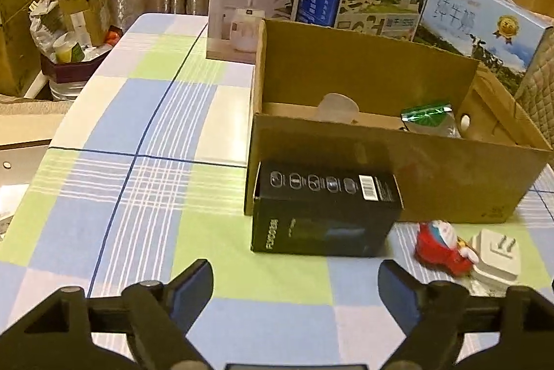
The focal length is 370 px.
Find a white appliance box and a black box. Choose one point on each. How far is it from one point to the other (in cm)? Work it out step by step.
White appliance box: at (253, 0), depth ≈ 51.6 cm
Black box: at (324, 213), depth ≈ 30.6 cm
Offset across the image ≈ 31.7 cm
Depth offset = 51.6 - 30.6 = 21.0 cm
Straight-line distance = √(offset across the image² + depth offset²) = √(31.7² + 21.0²) = 38.0 cm
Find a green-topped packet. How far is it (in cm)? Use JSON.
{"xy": [427, 112], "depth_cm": 52.9}
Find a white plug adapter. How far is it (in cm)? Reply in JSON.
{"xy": [498, 257], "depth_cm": 34.7}
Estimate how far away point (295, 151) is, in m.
0.31
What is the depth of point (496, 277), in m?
0.34
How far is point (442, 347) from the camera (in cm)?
6.7
